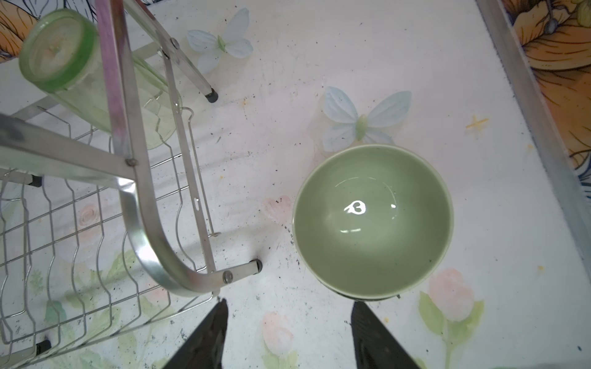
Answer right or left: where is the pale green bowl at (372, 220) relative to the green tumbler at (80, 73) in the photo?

Right.

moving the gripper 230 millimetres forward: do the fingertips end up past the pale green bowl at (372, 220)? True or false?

True.

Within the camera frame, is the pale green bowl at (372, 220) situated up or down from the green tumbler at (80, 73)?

Down.

